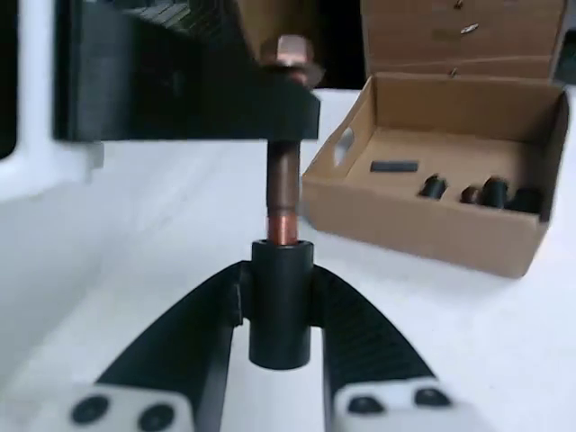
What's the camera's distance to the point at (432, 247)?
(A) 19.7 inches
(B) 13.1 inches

B

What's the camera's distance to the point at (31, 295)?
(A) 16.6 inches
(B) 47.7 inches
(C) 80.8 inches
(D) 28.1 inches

A

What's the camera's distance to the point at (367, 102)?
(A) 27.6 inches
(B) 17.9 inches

B

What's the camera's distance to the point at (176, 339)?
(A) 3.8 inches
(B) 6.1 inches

A

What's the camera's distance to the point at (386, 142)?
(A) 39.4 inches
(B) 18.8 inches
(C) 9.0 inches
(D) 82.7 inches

B

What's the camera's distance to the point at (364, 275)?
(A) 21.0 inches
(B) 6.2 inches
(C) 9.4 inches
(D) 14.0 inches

D

